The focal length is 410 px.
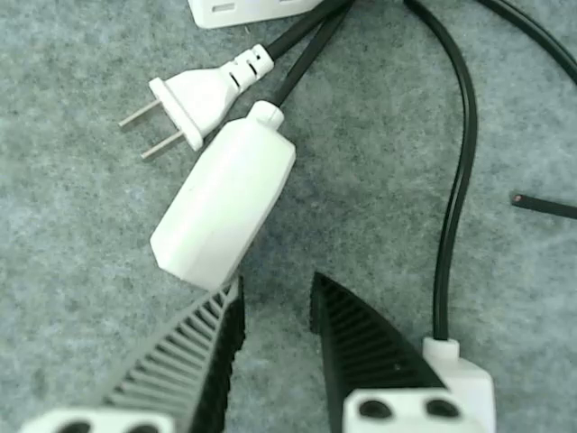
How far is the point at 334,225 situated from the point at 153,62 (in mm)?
83

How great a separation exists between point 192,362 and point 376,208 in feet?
0.292

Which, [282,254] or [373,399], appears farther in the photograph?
[282,254]

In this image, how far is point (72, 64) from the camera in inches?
5.20

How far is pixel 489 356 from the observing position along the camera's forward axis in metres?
0.164

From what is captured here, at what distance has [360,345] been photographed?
95 millimetres

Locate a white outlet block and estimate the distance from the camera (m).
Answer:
[226,203], 0.110 m

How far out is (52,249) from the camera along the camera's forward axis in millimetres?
139

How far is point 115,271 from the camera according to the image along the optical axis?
142 millimetres

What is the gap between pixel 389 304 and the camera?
15.7 cm

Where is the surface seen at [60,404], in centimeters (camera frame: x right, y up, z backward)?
(-7.9, -6.9, -14.7)

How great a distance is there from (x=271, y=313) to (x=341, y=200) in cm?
4.9

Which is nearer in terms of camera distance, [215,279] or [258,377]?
[215,279]

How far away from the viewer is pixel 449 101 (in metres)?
0.147

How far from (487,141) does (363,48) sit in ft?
0.186

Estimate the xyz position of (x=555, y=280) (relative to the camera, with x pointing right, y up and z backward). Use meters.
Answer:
(0.107, -0.026, -0.160)

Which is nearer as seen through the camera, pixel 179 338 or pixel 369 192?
pixel 179 338

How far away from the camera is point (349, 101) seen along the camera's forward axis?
5.66 inches

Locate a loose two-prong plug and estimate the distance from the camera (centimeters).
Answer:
(194,100), 12.3 centimeters
